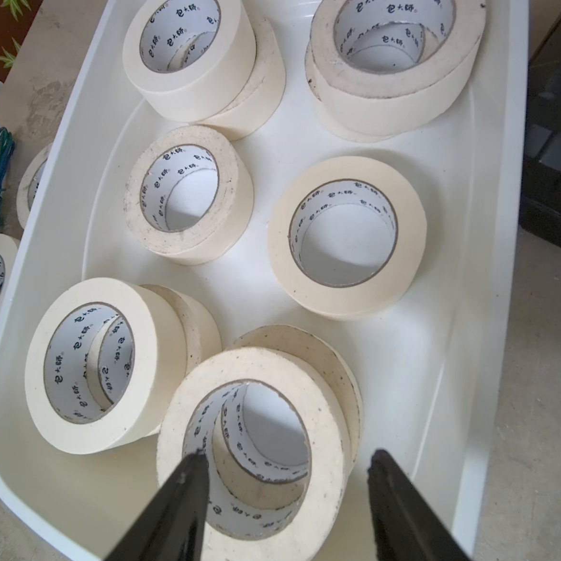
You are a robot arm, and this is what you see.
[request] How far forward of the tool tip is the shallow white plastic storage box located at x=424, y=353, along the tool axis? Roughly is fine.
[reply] 13 centimeters.
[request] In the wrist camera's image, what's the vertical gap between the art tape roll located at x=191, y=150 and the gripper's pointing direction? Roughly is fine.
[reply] Up 6 centimeters.
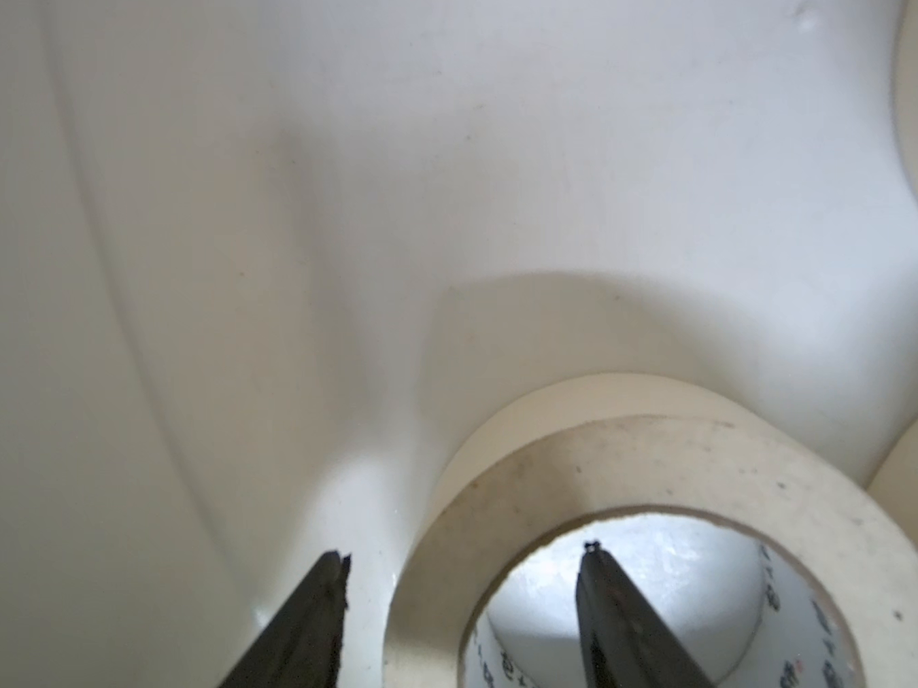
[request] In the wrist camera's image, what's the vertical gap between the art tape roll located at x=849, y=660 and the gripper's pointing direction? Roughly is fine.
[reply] Down 1 centimeter.
